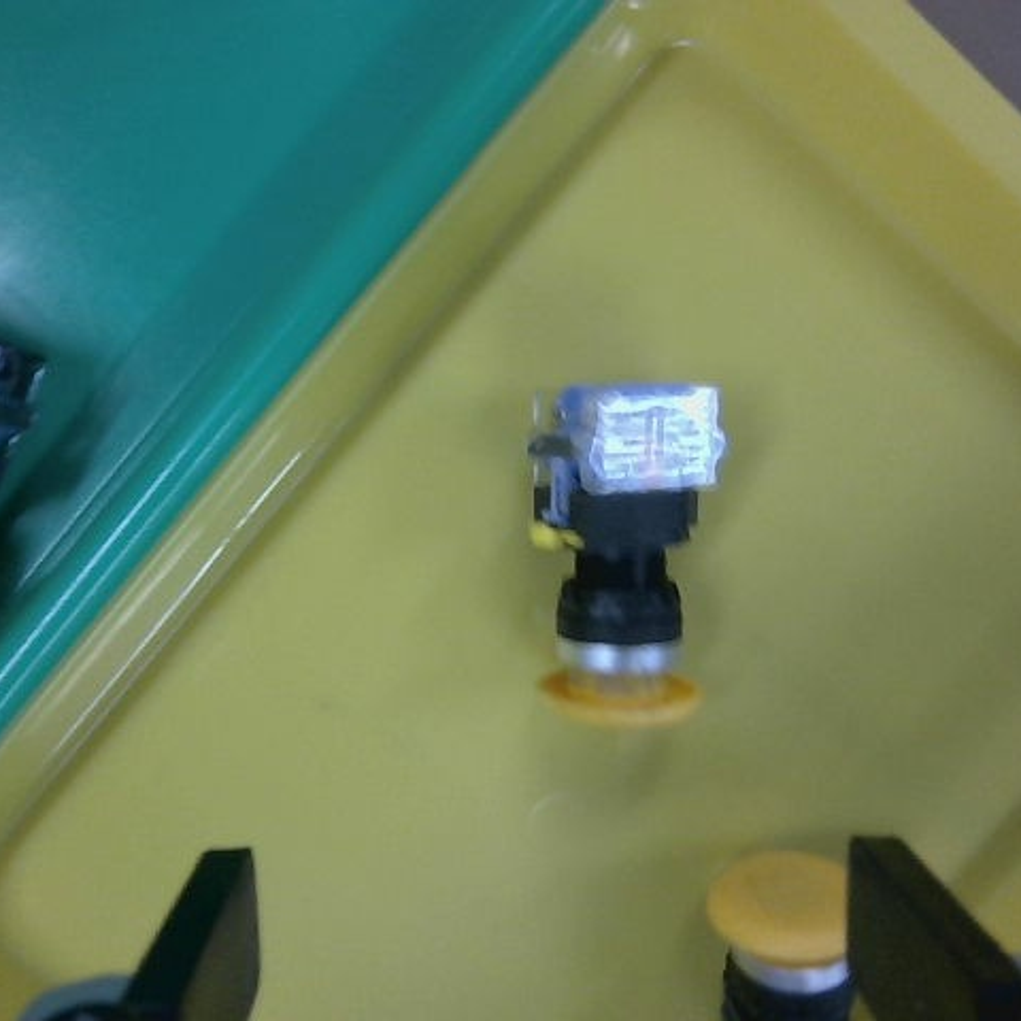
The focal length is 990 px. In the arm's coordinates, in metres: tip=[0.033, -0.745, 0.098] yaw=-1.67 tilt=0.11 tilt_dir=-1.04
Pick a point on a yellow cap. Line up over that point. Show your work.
Yellow cap: at (785, 907)
Spot straight below the gripper: (487, 724)
Offset right in the picture ≈ 0.065 m
Offset up in the picture ≈ -0.039 m
Picture right, in the arm's axes = (cos(yaw), sin(yaw)) = (cos(-1.67), sin(-1.67)) = (-0.099, -0.995)
Picture up, in the arm's axes = (-sin(yaw), cos(yaw)) = (0.995, -0.099)
Move = offset right · picture right + offset up · picture up = 0.065 · (-0.099, -0.995) + (-0.039) · (0.995, -0.099) = (-0.045, -0.061) m
Goal = tip + move = (0.033, -0.745) + (-0.045, -0.061) = (-0.012, -0.806) m
Length of the move = √((-0.045)² + (-0.061)²) = 0.076 m
Lined up already (within 0.02 m)? 0.076 ≥ 0.02, so no
